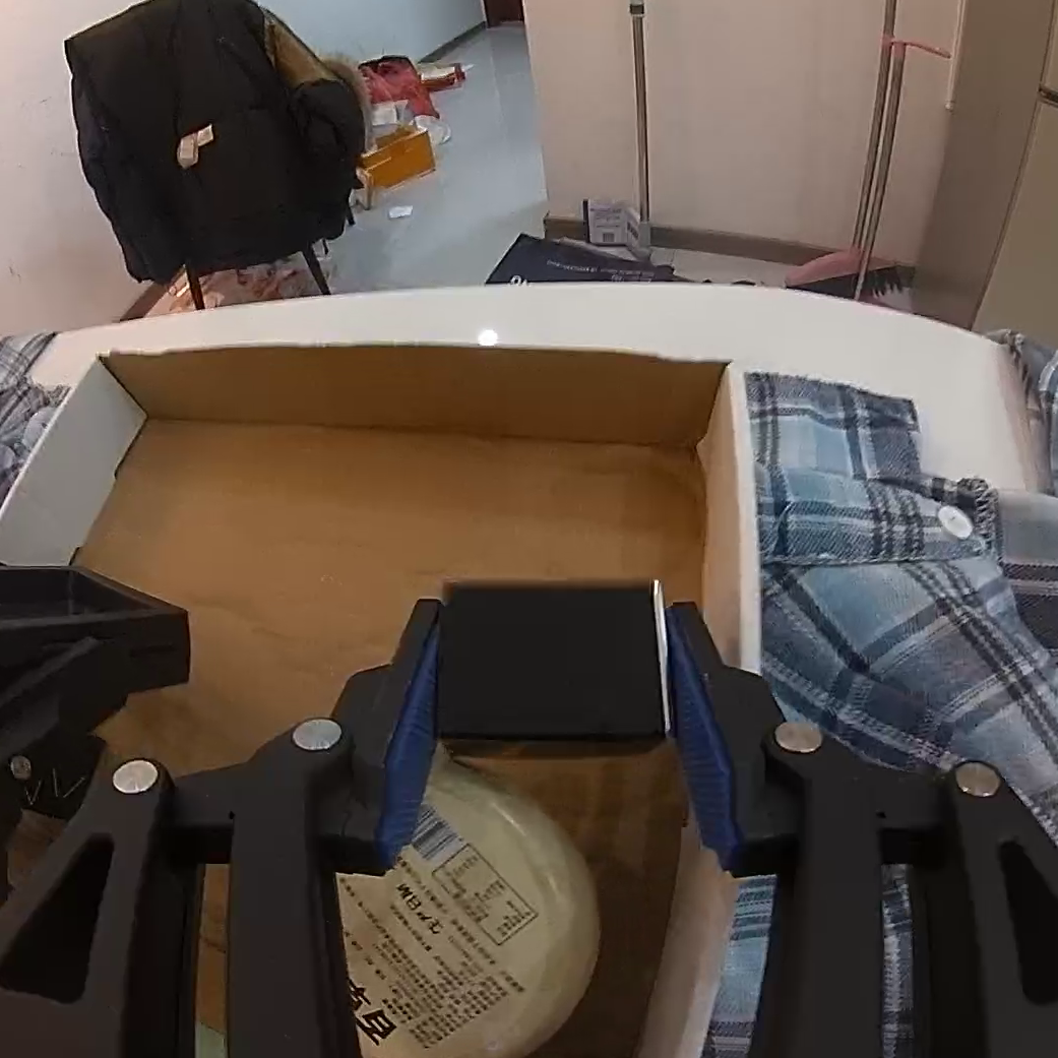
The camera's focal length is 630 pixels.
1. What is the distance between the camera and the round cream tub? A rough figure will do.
9 centimeters
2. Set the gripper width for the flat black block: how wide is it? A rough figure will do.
4 centimeters
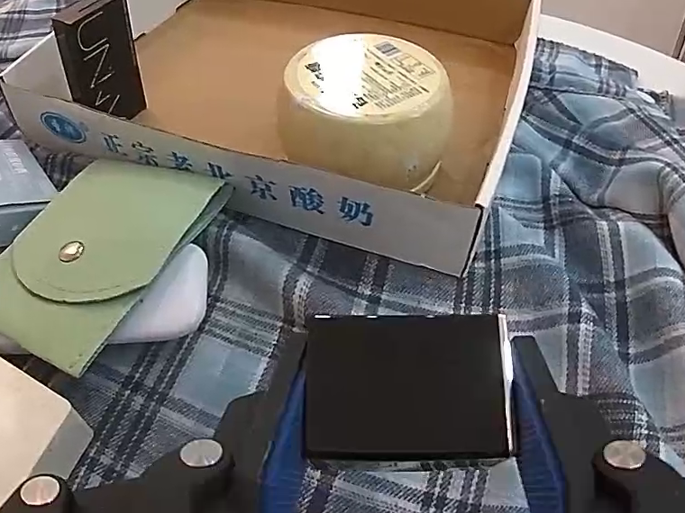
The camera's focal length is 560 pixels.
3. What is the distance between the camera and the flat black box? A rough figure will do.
10 centimeters
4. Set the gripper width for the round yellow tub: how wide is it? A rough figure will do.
6 centimeters
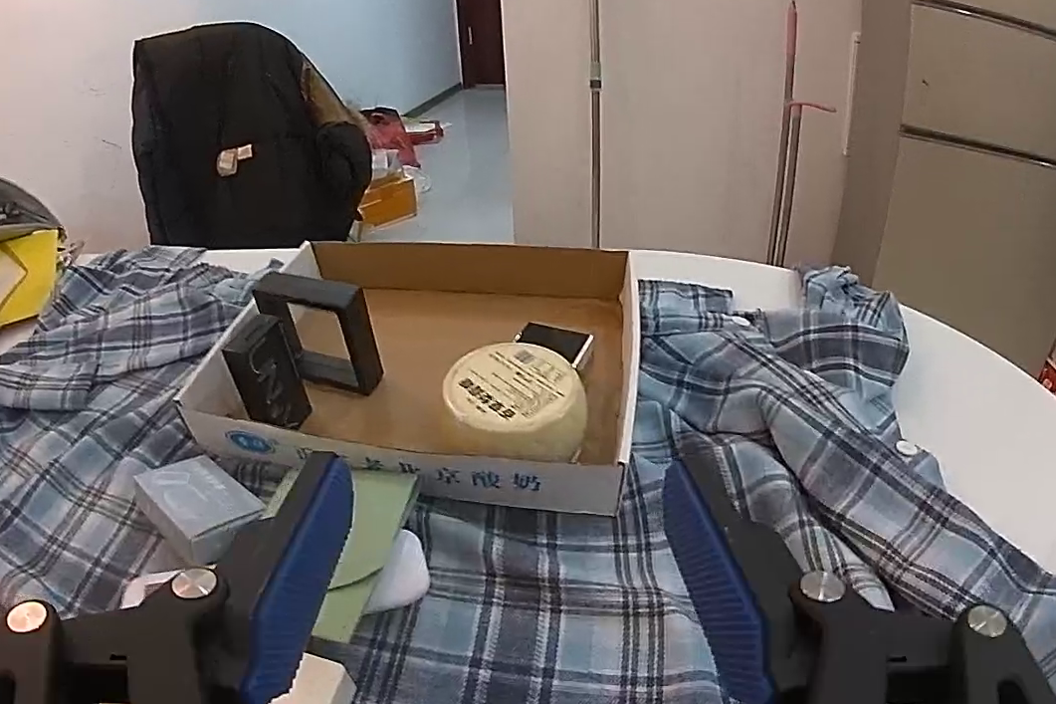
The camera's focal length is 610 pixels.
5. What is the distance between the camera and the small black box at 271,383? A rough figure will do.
31 centimeters
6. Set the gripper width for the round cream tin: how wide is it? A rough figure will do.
7 centimeters
